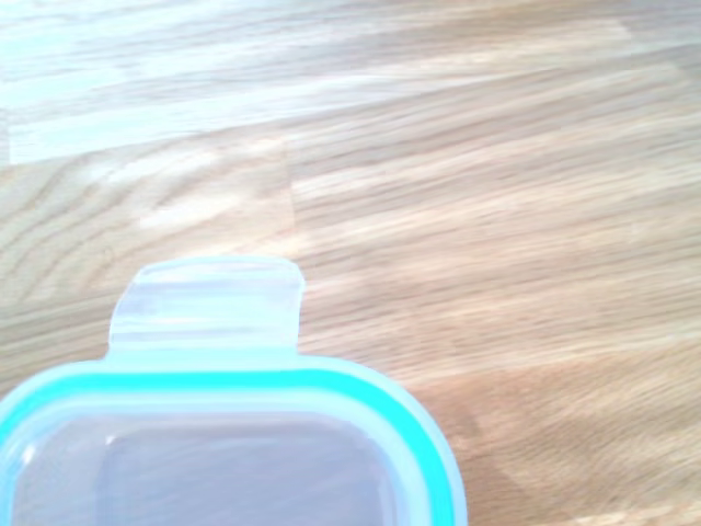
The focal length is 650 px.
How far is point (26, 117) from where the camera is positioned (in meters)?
0.245

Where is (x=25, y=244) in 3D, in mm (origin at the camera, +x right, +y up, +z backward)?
(-121, 8, -240)

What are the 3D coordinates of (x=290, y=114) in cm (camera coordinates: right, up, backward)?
(-2.5, 5.6, -24.2)

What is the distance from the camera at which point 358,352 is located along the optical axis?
231 millimetres

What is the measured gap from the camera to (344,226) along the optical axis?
0.237m

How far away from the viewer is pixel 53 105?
0.805 feet

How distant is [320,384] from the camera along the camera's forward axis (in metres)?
0.229

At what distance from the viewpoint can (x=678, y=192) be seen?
235 mm

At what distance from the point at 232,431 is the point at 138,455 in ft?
0.106

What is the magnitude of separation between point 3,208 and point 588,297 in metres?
0.213

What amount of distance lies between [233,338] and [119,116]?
3.65 inches

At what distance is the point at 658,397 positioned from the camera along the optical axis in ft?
0.744

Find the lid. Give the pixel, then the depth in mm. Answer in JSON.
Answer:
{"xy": [220, 438], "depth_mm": 223}

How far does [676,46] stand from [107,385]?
0.236 m

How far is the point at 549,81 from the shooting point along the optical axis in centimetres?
24.0

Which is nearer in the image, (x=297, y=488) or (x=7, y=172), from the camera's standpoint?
(x=297, y=488)
